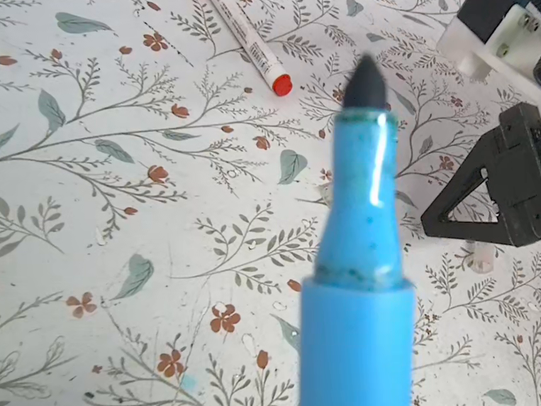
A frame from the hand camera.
Depth to the blue pen located at (350, 397), please. Use mm. Return JSON. -> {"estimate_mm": 55}
How far off is the point at (15, 125) from whoever took this picture? Use mm. Return JSON. -> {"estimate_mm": 295}
Estimate depth: the point at (80, 155). Use mm. Return JSON. -> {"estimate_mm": 296}
What's farther from the viewpoint: the point at (103, 364) or the point at (233, 292)? Return JSON. -> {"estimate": "point at (233, 292)"}
Kindly provide the distance between the blue pen located at (350, 397) and the point at (103, 364). Use mm. Return JSON. -> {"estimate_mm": 203}
which of the point at (150, 389) and the point at (447, 324) does the camera see from farther away
Return JSON. -> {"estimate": "point at (447, 324)"}
